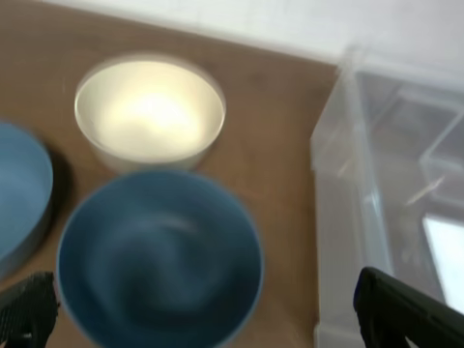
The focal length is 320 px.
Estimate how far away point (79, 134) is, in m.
0.396
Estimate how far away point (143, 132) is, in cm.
41.0
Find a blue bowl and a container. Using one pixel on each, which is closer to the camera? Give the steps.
Blue bowl: at (161, 259), depth ≈ 31.8 cm
Container: at (408, 139), depth ≈ 43.8 cm
Depths: 31.8 < 43.8
Closer to the camera: blue bowl
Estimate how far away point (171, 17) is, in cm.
57.2
